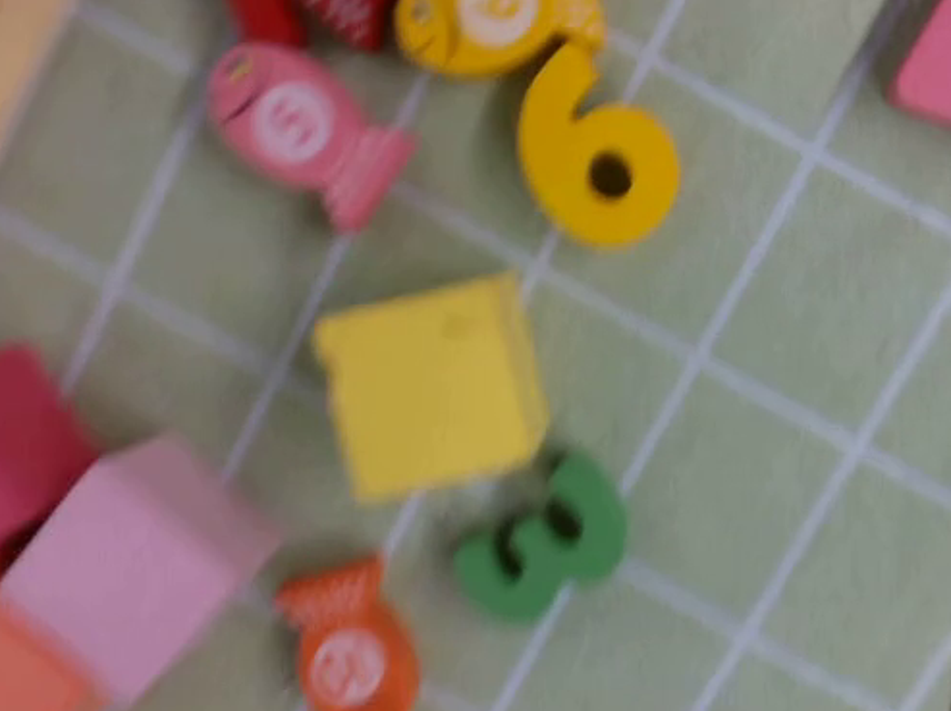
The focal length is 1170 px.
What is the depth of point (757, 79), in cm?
24.0
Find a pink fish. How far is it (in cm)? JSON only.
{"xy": [294, 128], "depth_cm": 23.5}
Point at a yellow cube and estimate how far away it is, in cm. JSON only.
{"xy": [434, 382], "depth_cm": 21.8}
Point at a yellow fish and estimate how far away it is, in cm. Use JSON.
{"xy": [498, 8], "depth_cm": 22.9}
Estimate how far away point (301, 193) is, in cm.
24.8
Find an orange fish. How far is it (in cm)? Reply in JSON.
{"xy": [352, 661], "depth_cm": 25.1}
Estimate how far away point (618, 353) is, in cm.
25.0
